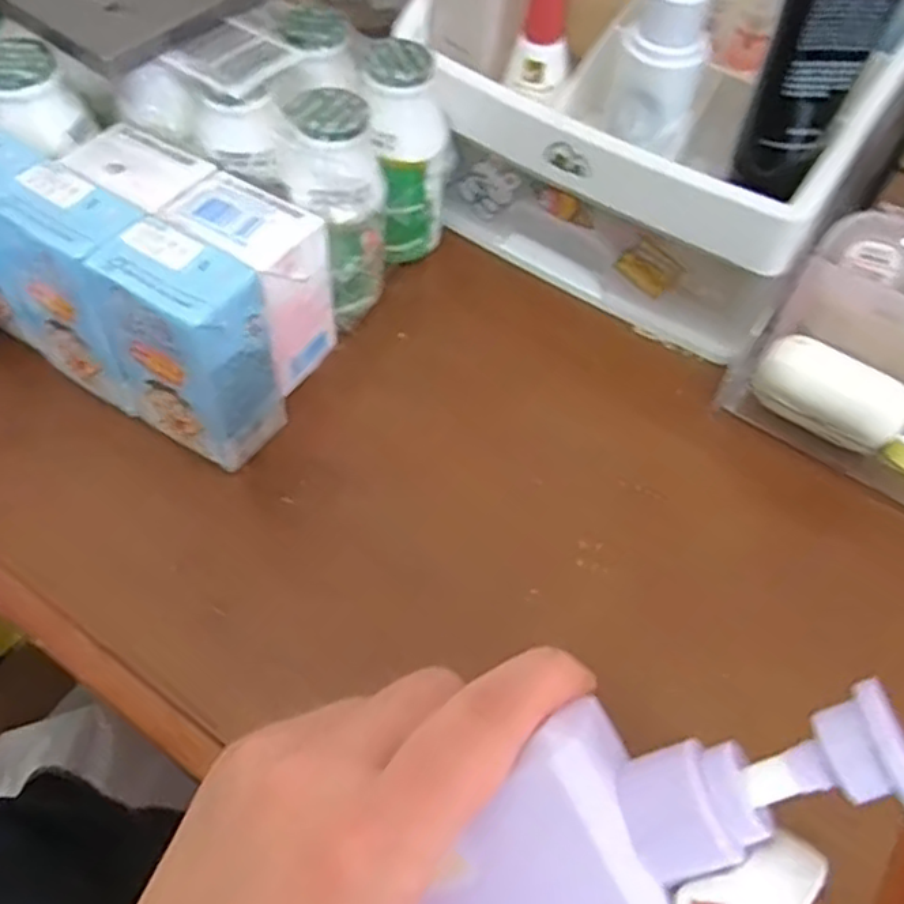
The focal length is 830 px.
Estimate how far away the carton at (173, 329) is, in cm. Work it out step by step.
Edge pixels: (142, 219), (245, 462)
Real size ≈ 9.8 cm
Apparent size = sqrt((245 - 142)^2 + (462 - 219)^2) = 264 px
Depth = focal length * real size / apparent size = 830 * 9.8 / 264 = 30.8 cm
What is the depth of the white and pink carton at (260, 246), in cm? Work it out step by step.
Edge pixels: (208, 176), (329, 353)
Real size ≈ 8.7 cm
Apparent size = sqrt((329 - 208)^2 + (353 - 176)^2) = 214 px
Depth = focal length * real size / apparent size = 830 * 8.7 / 214 = 33.7 cm
